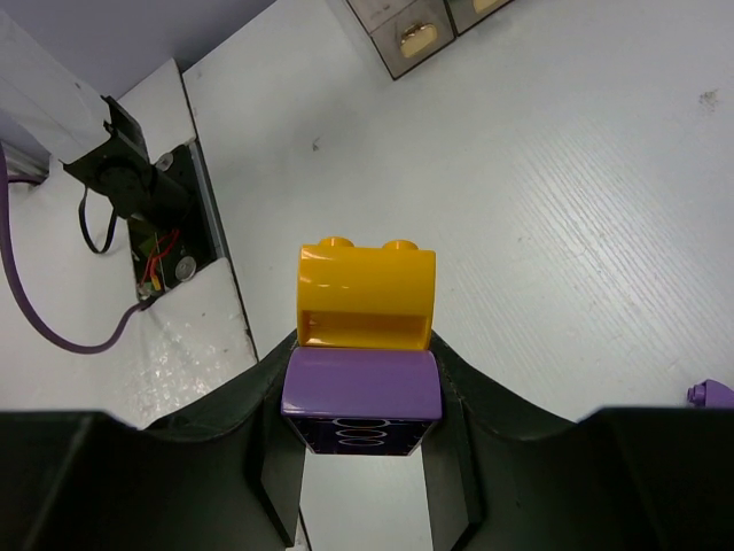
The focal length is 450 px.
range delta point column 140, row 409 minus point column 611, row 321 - 15.4 cm
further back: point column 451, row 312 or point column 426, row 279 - point column 451, row 312
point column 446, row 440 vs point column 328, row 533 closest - point column 446, row 440
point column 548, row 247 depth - 35.5 cm
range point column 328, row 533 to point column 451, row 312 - 19.8 cm
